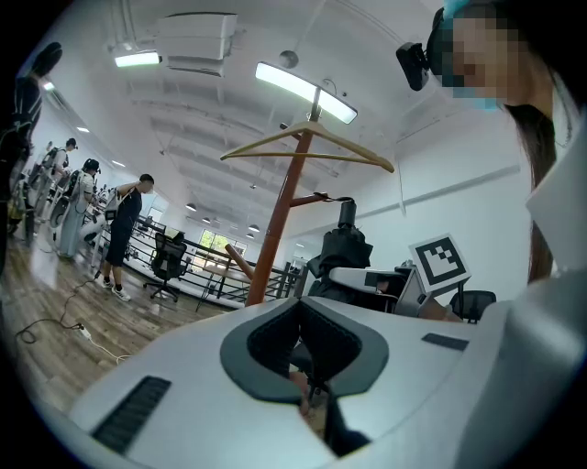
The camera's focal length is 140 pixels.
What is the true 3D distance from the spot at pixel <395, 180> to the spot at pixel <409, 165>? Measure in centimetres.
I'd say 26.9 centimetres.
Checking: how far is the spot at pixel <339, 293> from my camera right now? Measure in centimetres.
Maybe 19.4 centimetres.
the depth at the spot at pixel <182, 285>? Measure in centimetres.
Roughly 215.9 centimetres from the viewpoint.
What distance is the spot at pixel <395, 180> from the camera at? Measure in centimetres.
145.2 centimetres from the camera.
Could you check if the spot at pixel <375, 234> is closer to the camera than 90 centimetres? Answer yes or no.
No
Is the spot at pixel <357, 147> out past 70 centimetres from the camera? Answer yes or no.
No
